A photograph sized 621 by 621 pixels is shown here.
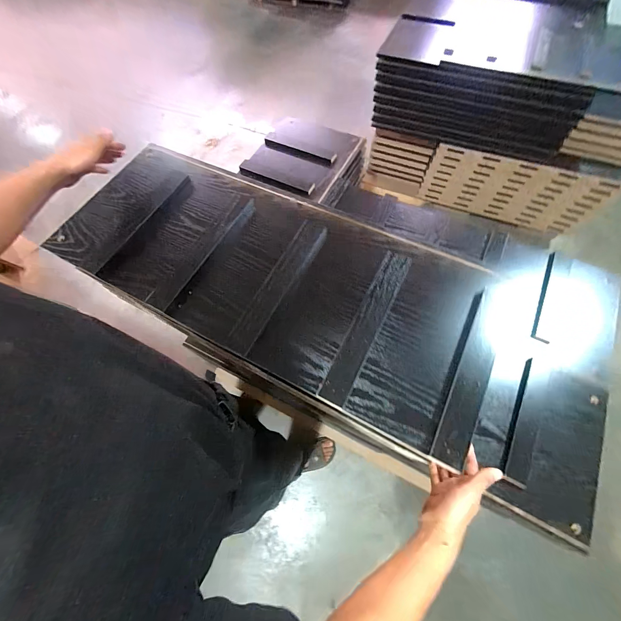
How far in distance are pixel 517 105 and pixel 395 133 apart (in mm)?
556

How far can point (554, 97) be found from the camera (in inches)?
46.58

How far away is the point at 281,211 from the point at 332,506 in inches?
47.42

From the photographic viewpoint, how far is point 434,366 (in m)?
0.46

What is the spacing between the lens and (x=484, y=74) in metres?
1.20

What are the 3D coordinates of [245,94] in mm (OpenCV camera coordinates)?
(-524, -1756, 2287)

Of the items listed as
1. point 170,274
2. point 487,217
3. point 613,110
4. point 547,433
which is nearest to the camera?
point 170,274

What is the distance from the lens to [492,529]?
1191 millimetres

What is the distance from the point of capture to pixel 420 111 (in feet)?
4.58

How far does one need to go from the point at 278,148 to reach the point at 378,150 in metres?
0.92

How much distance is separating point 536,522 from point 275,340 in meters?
0.66

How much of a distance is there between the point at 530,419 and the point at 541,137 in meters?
1.36

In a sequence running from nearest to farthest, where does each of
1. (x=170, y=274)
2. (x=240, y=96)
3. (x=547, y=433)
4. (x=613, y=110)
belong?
(x=170, y=274) → (x=547, y=433) → (x=613, y=110) → (x=240, y=96)

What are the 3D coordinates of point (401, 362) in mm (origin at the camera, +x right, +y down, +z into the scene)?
(152, 87, 469)

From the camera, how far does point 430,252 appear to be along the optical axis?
54.1 centimetres

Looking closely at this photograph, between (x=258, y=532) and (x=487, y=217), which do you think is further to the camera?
(x=487, y=217)

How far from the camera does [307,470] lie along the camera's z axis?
122.7 centimetres

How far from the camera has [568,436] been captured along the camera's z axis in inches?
25.69

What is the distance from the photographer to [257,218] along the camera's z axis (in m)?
0.59

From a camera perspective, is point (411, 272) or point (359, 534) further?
point (359, 534)

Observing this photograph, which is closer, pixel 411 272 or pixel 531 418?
pixel 411 272

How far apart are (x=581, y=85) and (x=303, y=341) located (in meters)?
1.60

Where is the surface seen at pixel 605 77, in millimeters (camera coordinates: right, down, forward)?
(1163, -918, 1110)
